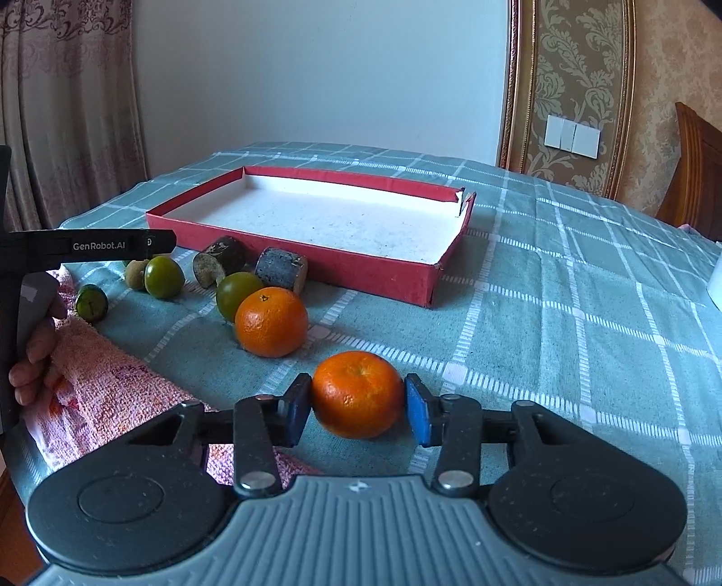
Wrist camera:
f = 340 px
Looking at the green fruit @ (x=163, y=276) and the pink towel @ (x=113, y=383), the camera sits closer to the pink towel.
